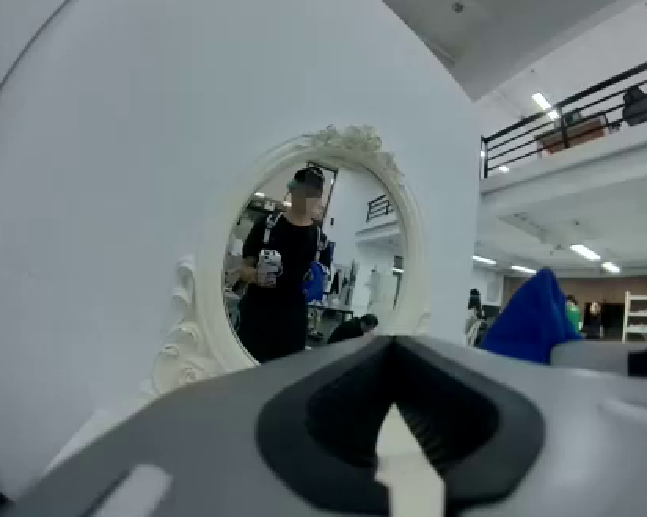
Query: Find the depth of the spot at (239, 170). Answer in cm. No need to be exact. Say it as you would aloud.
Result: fifty-one centimetres
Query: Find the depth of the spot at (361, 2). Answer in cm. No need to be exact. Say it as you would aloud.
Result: sixty centimetres
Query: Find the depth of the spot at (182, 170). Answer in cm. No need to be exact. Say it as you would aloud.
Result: forty-nine centimetres
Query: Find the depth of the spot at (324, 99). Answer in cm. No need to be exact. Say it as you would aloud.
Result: fifty-six centimetres
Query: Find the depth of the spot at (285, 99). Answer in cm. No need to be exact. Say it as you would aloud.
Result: fifty-four centimetres
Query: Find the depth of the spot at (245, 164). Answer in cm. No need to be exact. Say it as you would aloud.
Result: fifty-one centimetres
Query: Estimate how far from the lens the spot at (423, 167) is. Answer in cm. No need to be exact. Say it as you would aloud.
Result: sixty-five centimetres
